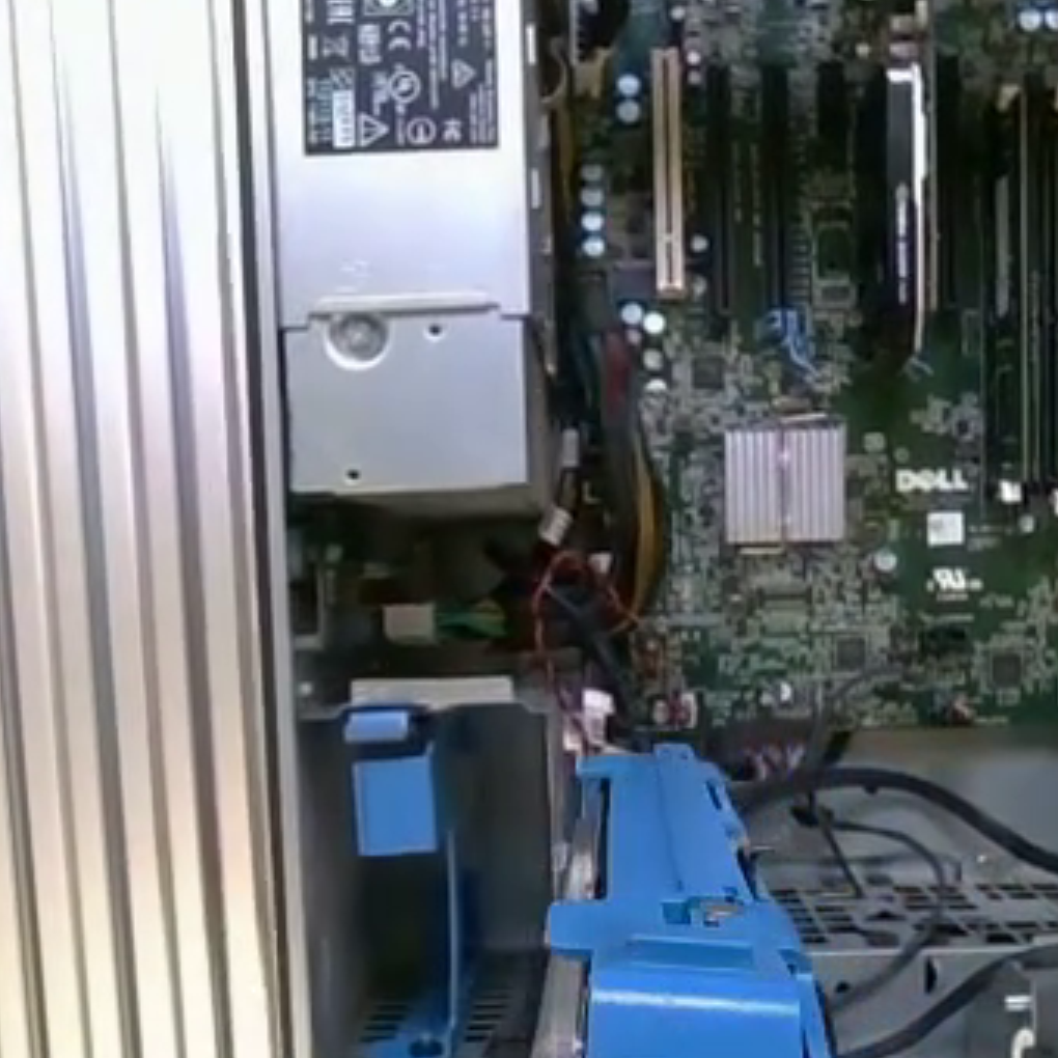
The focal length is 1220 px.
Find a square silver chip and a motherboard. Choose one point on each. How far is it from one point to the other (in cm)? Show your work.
Square silver chip: pixel (788, 465), depth ≈ 45.4 cm
Motherboard: pixel (1019, 269), depth ≈ 44.7 cm
Difference across the image ≈ 11.1 cm
Depth difference = 45.4 − 44.7 = 0.7 cm
Total distance = √(difference across the image² + depth difference²) = √(11.1² + 0.7²) = 11.1 cm
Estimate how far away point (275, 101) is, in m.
0.312
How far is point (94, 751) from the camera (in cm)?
50.2
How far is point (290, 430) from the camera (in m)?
0.321
